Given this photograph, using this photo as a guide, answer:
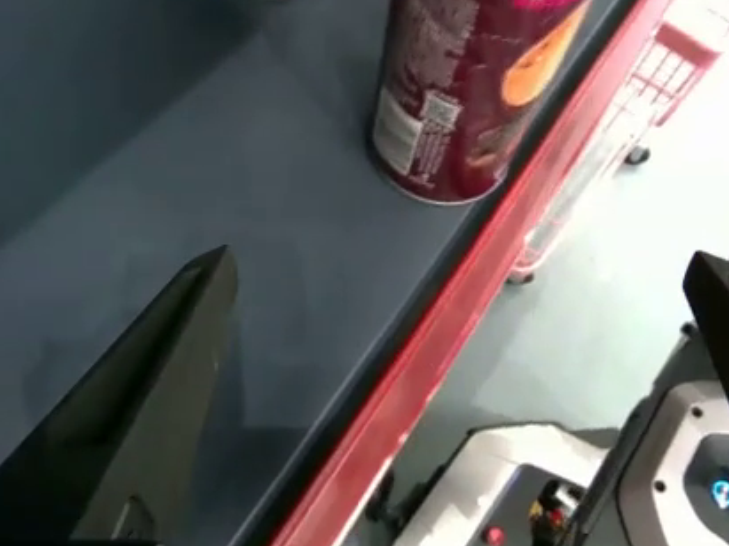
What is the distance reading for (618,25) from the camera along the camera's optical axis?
0.328 m

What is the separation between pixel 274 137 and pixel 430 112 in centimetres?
8.3

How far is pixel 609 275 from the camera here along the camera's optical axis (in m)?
1.364

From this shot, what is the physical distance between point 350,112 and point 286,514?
177 millimetres

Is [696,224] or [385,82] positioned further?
[696,224]

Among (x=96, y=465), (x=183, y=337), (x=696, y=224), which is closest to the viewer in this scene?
(x=96, y=465)

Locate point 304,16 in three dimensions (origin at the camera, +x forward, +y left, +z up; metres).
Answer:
(0.301, 0.030, 0.128)

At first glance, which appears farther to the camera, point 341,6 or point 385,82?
point 341,6

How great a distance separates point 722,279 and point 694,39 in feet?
2.225

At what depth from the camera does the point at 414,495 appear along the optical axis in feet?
3.503

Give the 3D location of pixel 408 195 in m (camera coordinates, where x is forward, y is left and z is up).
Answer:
(0.261, -0.020, 0.034)

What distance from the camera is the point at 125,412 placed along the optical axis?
0.088m

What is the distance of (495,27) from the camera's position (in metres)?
0.178

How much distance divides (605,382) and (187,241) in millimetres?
1205

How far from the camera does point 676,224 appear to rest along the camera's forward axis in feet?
4.785

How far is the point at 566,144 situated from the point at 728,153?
1602 mm

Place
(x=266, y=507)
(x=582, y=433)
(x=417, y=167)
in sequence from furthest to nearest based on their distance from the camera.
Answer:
(x=582, y=433) → (x=417, y=167) → (x=266, y=507)

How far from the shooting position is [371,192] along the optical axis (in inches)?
10.24

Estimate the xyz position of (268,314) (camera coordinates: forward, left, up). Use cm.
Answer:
(23.1, 3.7, -1.7)

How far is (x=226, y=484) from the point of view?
7.99 inches

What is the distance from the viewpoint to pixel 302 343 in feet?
0.745

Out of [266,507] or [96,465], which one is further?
[266,507]

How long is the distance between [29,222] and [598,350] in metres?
1.246
